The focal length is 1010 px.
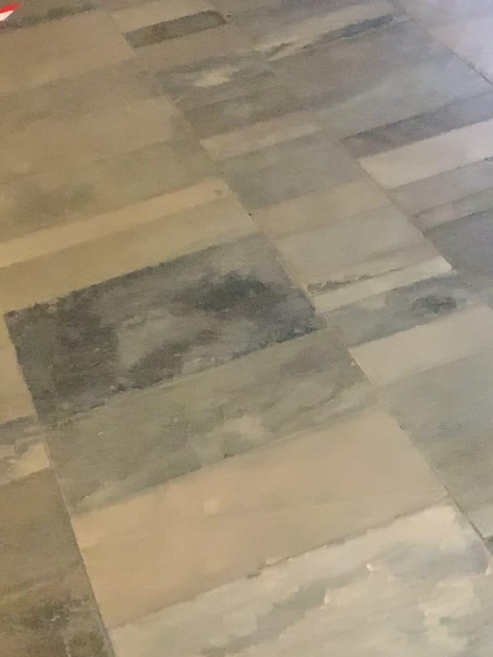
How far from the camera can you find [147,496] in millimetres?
1738

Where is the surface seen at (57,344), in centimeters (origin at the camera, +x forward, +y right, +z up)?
(203, -38, -3)

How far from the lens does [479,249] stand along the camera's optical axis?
2145 millimetres

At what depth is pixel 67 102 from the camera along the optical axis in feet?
8.88

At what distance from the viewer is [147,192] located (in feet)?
7.82

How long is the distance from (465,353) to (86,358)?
2.41 feet

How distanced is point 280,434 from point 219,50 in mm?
1430

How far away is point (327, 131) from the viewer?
8.24 ft

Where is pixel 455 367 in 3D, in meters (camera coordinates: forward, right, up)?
(1.91, 0.39, -0.07)

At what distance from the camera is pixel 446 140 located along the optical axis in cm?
245

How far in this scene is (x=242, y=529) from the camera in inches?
66.1

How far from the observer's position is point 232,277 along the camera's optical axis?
2136mm

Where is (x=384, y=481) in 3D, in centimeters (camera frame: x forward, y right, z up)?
(173, 23, -26)

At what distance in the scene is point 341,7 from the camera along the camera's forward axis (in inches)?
117
